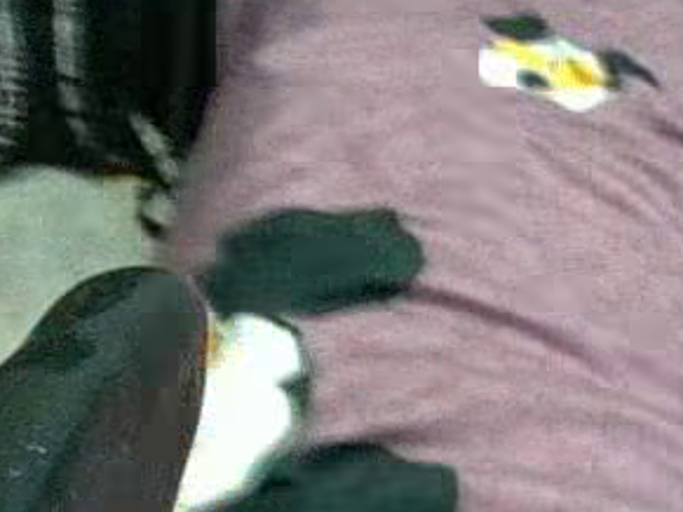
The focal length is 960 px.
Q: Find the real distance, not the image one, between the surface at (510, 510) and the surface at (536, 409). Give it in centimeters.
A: 5.2 cm
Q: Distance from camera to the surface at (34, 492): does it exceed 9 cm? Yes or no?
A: no
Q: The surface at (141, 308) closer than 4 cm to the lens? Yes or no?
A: no
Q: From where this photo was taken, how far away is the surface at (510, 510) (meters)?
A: 0.294 m
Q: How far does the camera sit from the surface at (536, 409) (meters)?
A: 0.337 m
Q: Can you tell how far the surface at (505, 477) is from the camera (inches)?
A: 12.0 in
